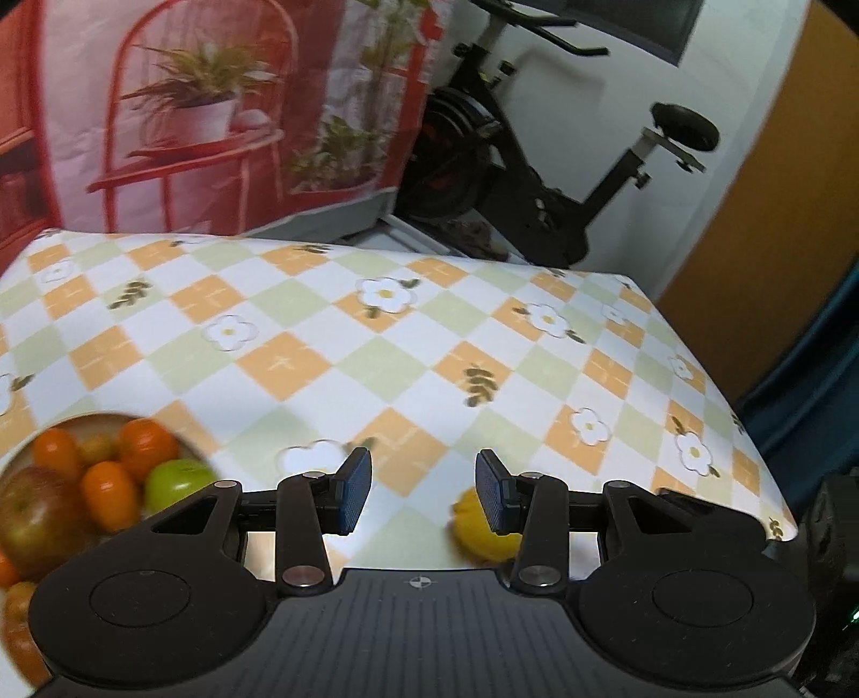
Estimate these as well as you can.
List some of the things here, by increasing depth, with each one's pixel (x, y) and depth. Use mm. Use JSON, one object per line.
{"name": "green apple", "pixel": [171, 481], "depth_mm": 167}
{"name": "yellow fruit", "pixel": [97, 448], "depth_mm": 179}
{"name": "yellow fruit", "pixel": [470, 526], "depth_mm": 213}
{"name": "potted plant", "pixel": [200, 89], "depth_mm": 535}
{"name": "potted plant", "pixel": [346, 157], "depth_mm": 988}
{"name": "black exercise bike", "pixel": [466, 155], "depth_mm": 1162}

